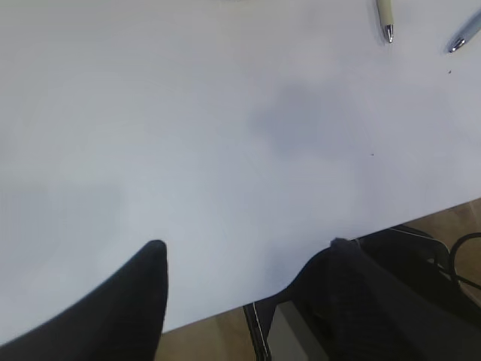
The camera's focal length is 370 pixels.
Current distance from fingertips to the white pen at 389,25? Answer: ~33.0 centimeters
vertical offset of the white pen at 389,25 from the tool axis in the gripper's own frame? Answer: up 7.2 centimeters
